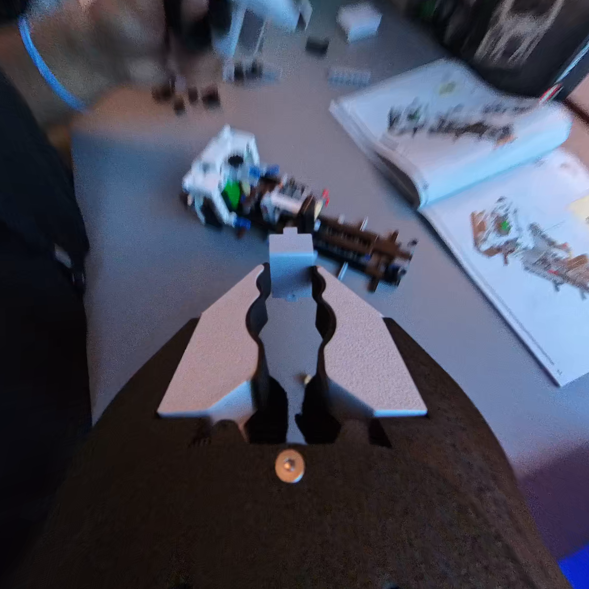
Q: how far is pixel column 304, row 440 from pixel column 540, row 235 in real life
a) 0.475 m
b) 0.288 m
A: b
Q: how far is pixel column 216, row 195 from pixel column 436, row 9 in real life
a) 0.584 m
b) 0.407 m
A: b
Q: how far is pixel column 546, row 296 from pixel column 15, row 497 in real life
a) 0.420 m
b) 0.248 m
c) 0.146 m
A: a
Q: Pixel column 436, row 9 is less than 0.7 m from camera, true?
a) No
b) Yes
A: b
